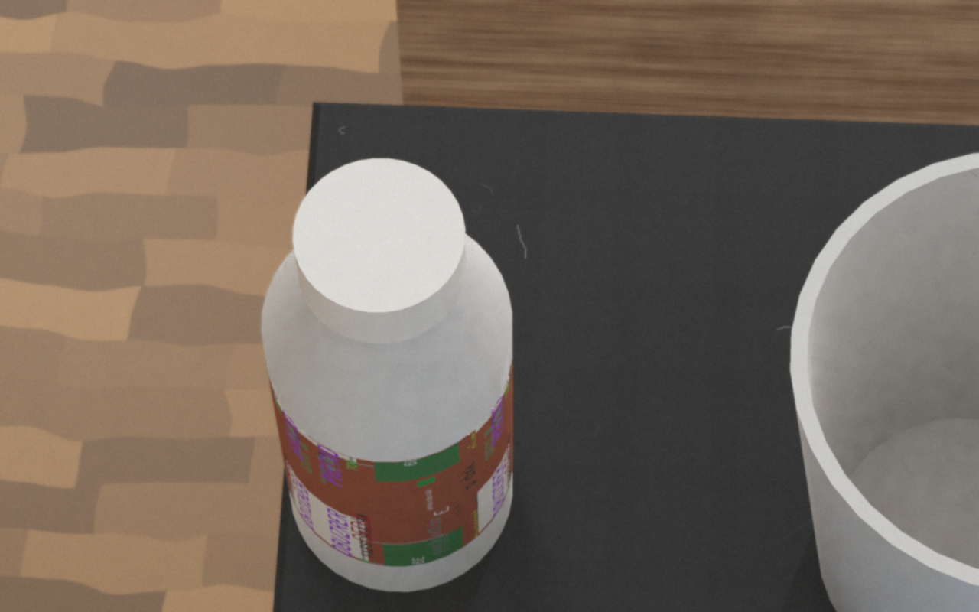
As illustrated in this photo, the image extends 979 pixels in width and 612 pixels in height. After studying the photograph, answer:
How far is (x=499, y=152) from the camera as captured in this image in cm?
67.4

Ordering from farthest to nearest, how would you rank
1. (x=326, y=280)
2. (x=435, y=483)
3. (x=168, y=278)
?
(x=168, y=278) > (x=435, y=483) > (x=326, y=280)

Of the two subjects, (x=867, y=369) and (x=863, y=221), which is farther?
(x=867, y=369)

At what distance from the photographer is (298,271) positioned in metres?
0.537

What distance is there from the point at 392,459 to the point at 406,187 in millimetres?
57

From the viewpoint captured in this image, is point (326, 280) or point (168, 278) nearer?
point (326, 280)

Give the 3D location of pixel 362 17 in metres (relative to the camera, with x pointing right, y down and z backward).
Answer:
(-0.068, -0.154, -1.639)

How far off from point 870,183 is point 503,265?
83 millimetres

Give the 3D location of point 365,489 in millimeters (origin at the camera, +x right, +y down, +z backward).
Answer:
(-24, 35, -580)

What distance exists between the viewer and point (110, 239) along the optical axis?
1.583 meters

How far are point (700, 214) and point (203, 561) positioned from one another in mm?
873

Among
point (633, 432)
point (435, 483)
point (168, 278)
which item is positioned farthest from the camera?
point (168, 278)

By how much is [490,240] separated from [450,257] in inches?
5.23

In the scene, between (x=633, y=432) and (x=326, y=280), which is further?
(x=633, y=432)

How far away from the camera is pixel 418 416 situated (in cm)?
55.4

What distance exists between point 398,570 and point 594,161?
0.109 metres

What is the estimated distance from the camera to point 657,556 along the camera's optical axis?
0.633m

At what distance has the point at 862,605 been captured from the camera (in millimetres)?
594

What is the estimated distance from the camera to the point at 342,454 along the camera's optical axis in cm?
56.8

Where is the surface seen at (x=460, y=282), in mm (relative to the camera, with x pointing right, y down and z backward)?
(-5, -4, -540)

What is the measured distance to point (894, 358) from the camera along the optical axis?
0.613 meters

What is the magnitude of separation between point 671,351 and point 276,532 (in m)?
0.879

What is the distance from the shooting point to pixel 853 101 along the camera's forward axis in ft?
3.916
